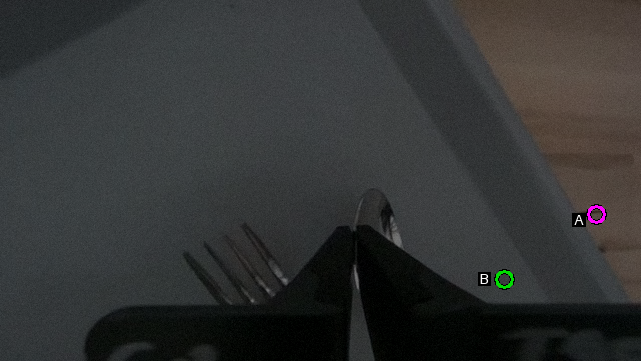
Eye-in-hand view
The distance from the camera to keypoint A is 167 mm.
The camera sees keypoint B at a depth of 151 mm.
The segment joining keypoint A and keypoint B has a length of 66 mm.
